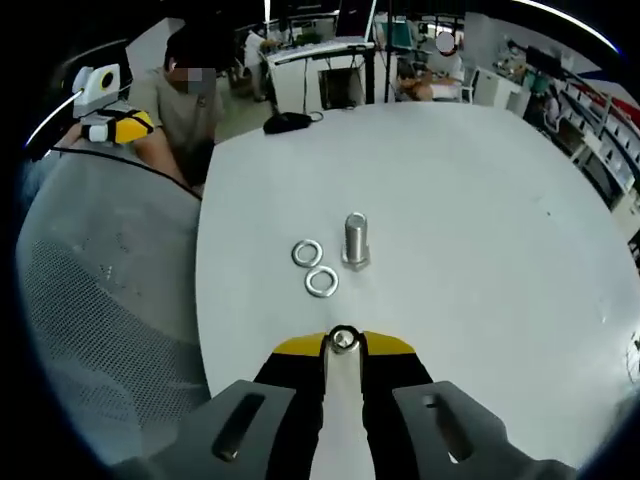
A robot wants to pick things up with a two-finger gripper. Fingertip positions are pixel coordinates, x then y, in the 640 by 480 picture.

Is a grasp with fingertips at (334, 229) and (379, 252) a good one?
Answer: Yes

